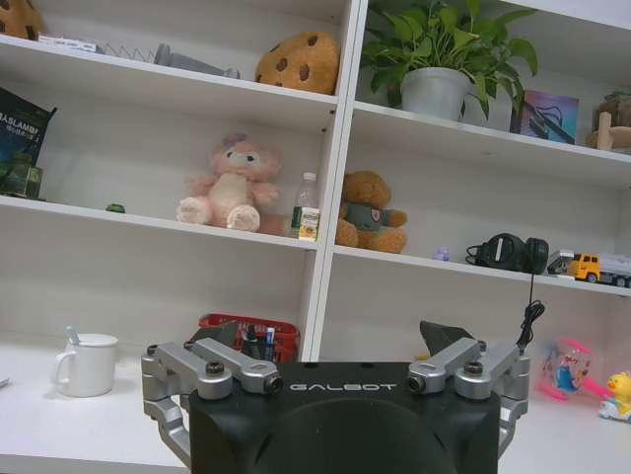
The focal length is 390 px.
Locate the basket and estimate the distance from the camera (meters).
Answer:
(252, 335), 0.843 meters

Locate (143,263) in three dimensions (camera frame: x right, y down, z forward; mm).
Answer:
(-458, 66, 1048)

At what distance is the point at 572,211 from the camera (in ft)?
3.959

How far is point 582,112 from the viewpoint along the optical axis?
1.197m

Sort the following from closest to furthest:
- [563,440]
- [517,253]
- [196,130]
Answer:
[563,440], [517,253], [196,130]

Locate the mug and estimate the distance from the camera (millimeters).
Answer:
(87, 363), 675 millimeters

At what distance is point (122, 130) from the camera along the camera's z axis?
105.7 cm

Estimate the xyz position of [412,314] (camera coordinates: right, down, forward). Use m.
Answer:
(0.300, 0.223, 1.135)

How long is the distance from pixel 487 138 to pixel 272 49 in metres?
0.612

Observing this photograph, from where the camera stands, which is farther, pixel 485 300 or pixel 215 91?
pixel 485 300

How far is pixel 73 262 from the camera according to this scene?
3.371 ft

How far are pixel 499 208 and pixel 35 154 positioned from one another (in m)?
1.334

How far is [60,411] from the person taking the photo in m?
0.613

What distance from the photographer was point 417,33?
0.850 metres

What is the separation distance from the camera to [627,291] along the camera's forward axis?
96.5 centimetres

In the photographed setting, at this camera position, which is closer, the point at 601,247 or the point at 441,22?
the point at 441,22

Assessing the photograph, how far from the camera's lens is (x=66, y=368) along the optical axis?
27.42 inches

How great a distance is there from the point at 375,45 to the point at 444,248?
1.788ft

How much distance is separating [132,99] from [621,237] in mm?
1522
